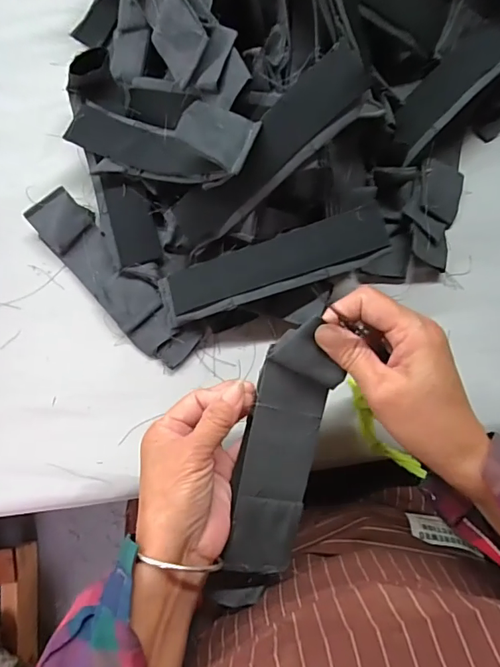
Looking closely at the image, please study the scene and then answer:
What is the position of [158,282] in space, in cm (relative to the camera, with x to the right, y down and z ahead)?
(-8.2, -4.5, 41.1)

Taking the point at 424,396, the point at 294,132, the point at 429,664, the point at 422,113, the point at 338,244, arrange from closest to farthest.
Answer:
1. the point at 429,664
2. the point at 424,396
3. the point at 294,132
4. the point at 338,244
5. the point at 422,113

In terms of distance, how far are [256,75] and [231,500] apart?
31.0 cm

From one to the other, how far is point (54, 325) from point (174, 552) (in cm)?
24.9

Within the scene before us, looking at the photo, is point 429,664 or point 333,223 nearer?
point 429,664

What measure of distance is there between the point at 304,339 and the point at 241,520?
0.13m

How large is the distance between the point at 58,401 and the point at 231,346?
160mm

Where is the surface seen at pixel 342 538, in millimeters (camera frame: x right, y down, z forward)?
(72, 159, 359)

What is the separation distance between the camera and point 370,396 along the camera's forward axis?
0.882ft

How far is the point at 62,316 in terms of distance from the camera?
1.405ft

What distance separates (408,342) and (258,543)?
0.17m

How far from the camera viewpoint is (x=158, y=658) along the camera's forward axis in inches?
10.48

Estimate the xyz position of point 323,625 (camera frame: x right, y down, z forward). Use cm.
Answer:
(3.5, 13.6, 21.6)

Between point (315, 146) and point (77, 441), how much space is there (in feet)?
1.01

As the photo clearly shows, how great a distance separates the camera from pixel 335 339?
11.26 inches

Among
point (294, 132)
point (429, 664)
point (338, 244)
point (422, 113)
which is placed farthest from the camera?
point (422, 113)

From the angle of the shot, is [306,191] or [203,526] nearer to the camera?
[203,526]

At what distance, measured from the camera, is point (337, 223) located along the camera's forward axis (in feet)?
1.20

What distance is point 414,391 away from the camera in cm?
25.6

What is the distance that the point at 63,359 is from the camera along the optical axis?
41.7 cm

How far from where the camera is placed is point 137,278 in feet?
1.38

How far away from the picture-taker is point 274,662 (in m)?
0.20

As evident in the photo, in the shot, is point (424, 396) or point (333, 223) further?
point (333, 223)
